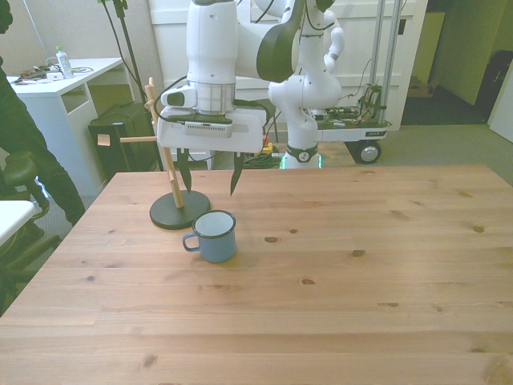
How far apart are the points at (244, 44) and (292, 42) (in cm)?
8.5
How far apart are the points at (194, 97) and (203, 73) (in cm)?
4.3
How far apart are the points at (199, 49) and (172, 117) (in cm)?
13.3
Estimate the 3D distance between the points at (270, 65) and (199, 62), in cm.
12.3
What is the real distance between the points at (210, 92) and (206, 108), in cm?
2.8
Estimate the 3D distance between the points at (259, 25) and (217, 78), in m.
0.134
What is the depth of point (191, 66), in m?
0.519
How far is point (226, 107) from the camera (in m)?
0.545
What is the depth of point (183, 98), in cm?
53.5
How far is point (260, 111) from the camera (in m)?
0.577
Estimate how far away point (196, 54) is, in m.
0.499
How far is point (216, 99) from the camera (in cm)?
52.8
